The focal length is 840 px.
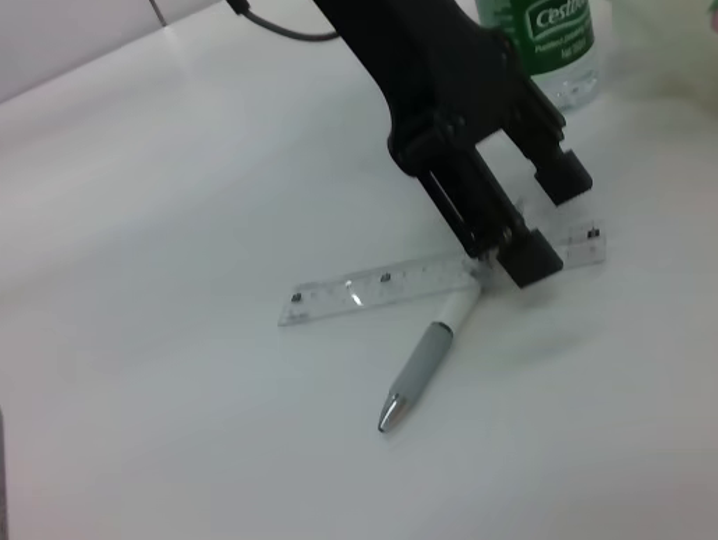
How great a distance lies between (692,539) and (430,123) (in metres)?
0.171

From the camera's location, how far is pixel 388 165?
499 millimetres

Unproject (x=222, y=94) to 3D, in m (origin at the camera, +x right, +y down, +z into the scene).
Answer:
(-0.104, -0.134, 0.656)

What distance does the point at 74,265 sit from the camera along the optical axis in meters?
0.528

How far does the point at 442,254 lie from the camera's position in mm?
417

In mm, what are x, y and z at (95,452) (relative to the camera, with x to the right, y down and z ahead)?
(-119, 83, 391)

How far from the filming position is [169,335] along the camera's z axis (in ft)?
1.450

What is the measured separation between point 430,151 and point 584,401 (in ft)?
0.371

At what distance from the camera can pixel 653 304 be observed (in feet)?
1.138

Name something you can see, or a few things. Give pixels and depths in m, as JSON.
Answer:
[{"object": "ruler", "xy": [374, 285], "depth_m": 0.418}, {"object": "bottle", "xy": [534, 16], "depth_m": 0.438}]

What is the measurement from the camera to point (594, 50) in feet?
1.540

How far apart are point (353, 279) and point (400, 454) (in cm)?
11.8

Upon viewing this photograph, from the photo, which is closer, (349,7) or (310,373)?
(349,7)

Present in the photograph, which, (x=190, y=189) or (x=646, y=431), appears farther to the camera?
(x=190, y=189)

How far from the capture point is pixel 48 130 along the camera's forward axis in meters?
0.710

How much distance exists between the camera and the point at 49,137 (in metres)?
0.699

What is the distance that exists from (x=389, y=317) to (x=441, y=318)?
3.1 cm

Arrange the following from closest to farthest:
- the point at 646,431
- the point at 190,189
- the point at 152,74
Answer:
the point at 646,431 → the point at 190,189 → the point at 152,74
